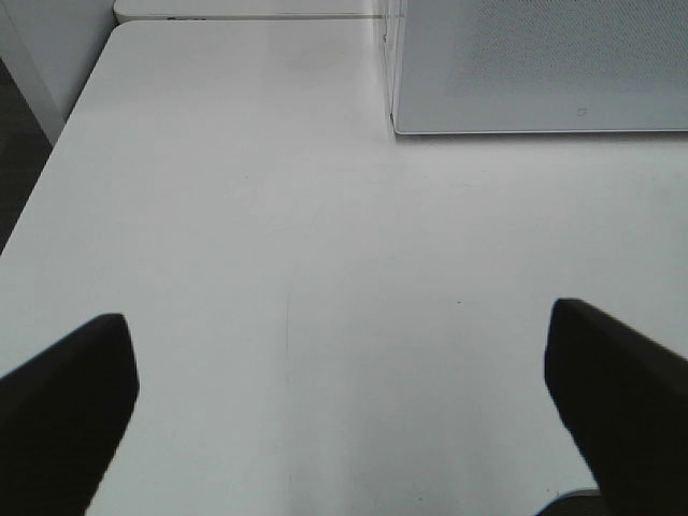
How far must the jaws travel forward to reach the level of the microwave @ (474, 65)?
Around 38.9cm forward.

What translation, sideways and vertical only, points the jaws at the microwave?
12.2cm right and 4.5cm up, roughly.

